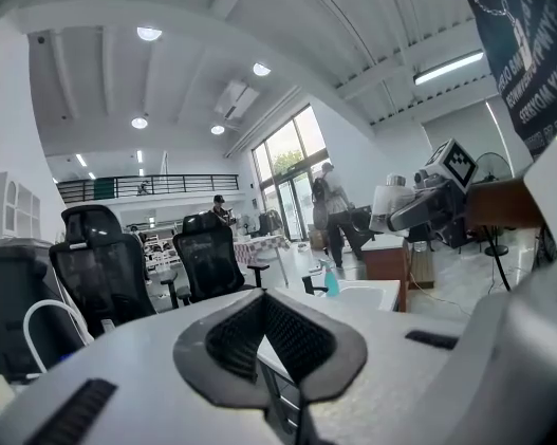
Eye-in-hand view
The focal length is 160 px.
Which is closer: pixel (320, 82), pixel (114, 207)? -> pixel (320, 82)
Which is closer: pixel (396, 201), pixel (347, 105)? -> pixel (396, 201)
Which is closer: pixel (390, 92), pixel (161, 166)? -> pixel (390, 92)
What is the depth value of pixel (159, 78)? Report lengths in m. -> 2.87
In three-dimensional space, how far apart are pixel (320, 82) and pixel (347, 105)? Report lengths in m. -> 0.79
